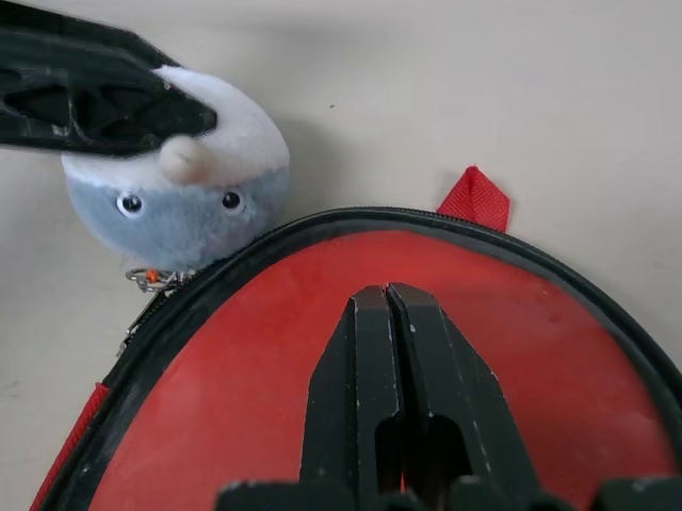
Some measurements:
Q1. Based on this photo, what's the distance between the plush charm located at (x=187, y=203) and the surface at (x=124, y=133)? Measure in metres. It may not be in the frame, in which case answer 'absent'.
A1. 0.025

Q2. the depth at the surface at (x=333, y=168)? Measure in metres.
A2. 0.189

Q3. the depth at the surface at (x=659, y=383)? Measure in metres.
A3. 0.112

